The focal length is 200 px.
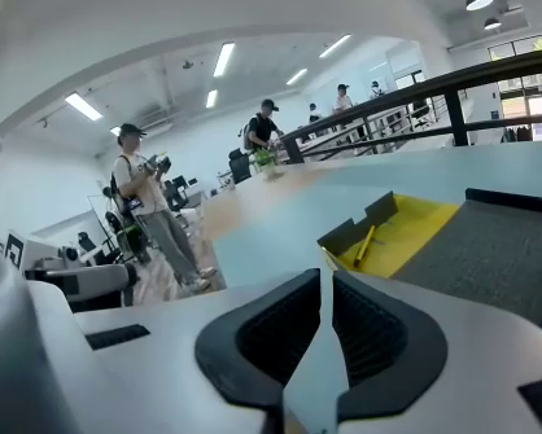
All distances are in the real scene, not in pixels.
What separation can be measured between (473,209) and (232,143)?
18.455 ft

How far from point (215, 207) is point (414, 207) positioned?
1167 mm

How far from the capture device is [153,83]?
3.509 meters

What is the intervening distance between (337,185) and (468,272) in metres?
0.612

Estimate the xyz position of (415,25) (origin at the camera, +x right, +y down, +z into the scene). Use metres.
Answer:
(2.810, -4.013, 2.088)

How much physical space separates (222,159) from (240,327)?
5607mm

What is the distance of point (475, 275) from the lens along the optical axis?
0.102 meters

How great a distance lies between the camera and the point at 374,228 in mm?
308

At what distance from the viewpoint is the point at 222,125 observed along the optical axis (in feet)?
16.746

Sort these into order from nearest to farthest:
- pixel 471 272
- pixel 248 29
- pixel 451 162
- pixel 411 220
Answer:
1. pixel 471 272
2. pixel 411 220
3. pixel 451 162
4. pixel 248 29

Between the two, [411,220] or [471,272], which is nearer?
[471,272]

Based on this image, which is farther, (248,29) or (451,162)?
(248,29)

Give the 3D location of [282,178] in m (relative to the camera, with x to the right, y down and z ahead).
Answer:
(0.066, -0.247, 1.249)

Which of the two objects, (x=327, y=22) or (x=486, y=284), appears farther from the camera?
(x=327, y=22)

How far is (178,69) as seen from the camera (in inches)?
130.75

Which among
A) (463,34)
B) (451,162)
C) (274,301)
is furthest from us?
(463,34)

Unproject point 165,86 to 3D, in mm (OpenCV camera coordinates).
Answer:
(-2551, -2736, 3742)

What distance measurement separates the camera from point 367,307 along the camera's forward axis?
7.3cm

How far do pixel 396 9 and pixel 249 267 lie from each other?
4.689 metres

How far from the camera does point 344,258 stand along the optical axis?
0.972 ft

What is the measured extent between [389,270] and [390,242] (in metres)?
0.058

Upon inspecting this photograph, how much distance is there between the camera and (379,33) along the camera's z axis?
1971mm

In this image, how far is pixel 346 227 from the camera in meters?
0.310
